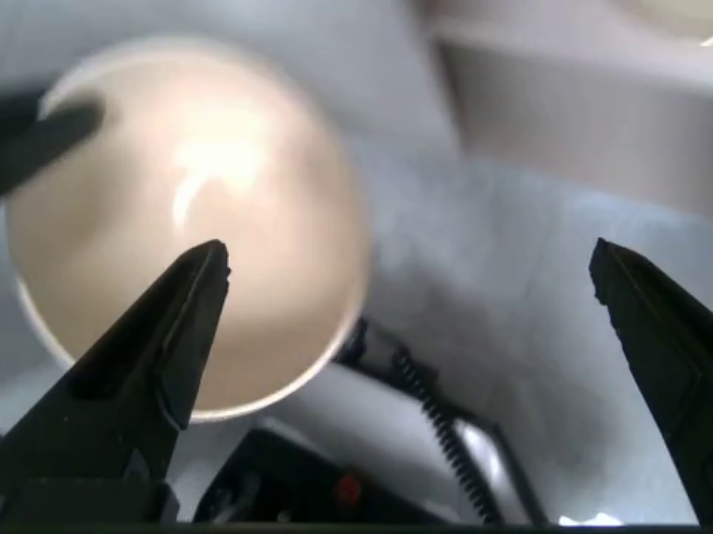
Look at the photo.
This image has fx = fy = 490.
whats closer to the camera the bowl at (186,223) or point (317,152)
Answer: Point (317,152).
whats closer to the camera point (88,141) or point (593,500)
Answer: Point (88,141).
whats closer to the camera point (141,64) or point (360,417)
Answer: Point (141,64).
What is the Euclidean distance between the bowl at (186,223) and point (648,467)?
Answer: 0.698 m.
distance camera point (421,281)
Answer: 0.765 m.
